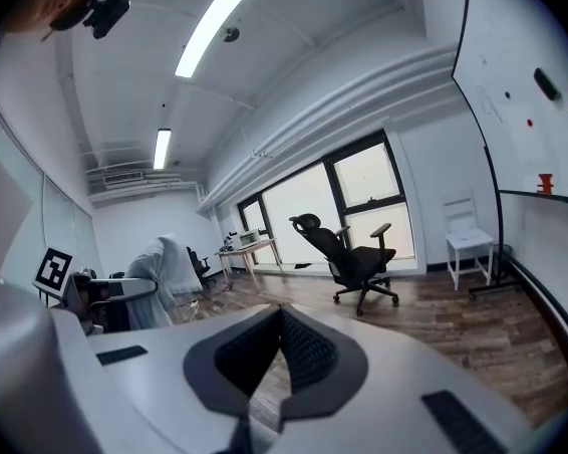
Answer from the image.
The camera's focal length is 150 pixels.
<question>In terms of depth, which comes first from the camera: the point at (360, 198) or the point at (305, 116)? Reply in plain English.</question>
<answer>Between the point at (360, 198) and the point at (305, 116), the lens is nearest to the point at (305, 116).</answer>
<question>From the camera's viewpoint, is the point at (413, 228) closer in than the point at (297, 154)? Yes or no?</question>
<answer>yes</answer>
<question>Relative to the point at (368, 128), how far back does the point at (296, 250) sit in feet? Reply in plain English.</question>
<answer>The difference in camera distance, the point at (296, 250) minus the point at (368, 128), is 5.0 feet.</answer>
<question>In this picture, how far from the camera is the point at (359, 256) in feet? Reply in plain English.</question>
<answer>The point at (359, 256) lies at roughly 4.6 feet from the camera.</answer>
